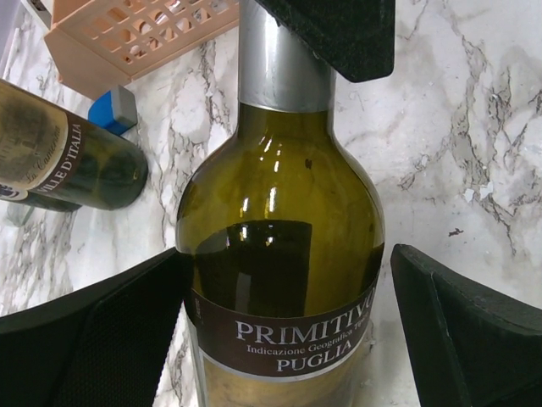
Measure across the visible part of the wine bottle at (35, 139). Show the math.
Physical size ≈ 7.0 cm
Edges: (13, 186), (52, 104)
Size in pixels = √((52 − 13)² + (186 − 104)²) = 91 px
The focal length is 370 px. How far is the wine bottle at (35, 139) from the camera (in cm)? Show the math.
Depth = focal length × physical size / size in pixels = 370 × 7.0 / 91 = 28.5 cm
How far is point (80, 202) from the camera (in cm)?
33.1
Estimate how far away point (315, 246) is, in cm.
10.7
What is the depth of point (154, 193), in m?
0.353
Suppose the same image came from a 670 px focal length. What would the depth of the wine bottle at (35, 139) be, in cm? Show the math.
Depth = focal length × physical size / size in pixels = 670 × 7.0 / 91 = 51.5 cm
